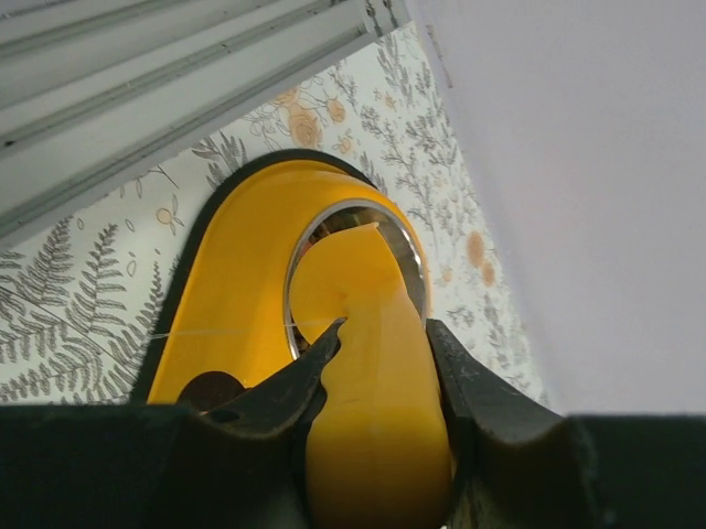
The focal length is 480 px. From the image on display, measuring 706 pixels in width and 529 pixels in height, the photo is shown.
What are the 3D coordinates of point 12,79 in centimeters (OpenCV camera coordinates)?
(-16.3, -8.9, 24.3)

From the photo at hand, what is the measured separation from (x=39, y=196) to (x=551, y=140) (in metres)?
0.418

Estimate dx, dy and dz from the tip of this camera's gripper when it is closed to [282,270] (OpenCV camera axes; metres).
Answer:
(-0.051, -0.017, 0.126)

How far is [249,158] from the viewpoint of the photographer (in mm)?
313

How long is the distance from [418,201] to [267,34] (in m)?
0.191

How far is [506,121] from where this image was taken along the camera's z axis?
0.471m

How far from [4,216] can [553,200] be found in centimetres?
46.0

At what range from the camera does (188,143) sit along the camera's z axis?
285mm

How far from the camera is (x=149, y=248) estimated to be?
265mm

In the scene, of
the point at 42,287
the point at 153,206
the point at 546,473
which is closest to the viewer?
the point at 546,473

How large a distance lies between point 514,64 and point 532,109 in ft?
0.152

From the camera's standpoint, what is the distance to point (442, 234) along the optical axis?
473 millimetres

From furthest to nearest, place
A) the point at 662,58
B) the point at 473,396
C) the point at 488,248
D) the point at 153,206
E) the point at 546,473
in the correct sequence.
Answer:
the point at 488,248 > the point at 662,58 > the point at 153,206 > the point at 473,396 > the point at 546,473

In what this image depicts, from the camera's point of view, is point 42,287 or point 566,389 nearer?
point 42,287

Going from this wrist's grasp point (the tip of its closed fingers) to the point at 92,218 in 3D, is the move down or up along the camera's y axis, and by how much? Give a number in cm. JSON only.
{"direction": "up", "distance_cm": 4.3}

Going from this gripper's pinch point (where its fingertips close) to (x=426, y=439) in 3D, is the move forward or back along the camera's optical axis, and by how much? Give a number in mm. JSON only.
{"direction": "back", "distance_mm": 77}

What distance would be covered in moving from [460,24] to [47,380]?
424mm

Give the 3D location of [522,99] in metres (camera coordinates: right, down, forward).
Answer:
(0.165, -0.160, 0.448)

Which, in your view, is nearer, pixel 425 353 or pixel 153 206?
pixel 425 353

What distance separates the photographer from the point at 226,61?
0.316m

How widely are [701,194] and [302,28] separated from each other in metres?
0.374

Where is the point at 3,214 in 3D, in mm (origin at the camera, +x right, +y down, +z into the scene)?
(-158, -23, 229)

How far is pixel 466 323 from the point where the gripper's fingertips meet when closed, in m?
0.373

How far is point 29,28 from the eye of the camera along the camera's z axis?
252 millimetres

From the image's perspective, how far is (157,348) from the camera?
0.871 feet

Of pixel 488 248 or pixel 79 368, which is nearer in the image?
pixel 79 368

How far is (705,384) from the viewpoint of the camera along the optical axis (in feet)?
1.710
